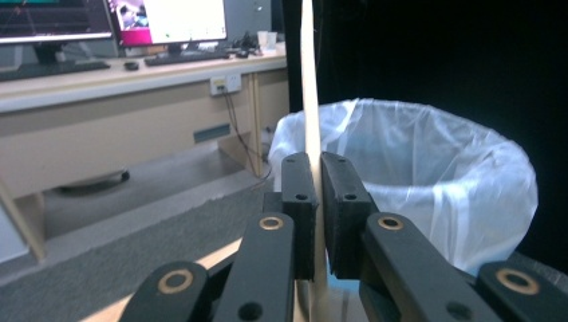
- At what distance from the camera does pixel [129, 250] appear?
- ~1.34 m.
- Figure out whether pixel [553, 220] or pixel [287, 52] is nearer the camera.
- Pixel [553, 220].
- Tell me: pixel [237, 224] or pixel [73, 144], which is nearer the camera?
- Pixel [73, 144].
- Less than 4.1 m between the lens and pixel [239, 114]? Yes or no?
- Yes.
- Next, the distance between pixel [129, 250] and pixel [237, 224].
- ~0.51 m.
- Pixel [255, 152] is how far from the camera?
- ~1.82 m.
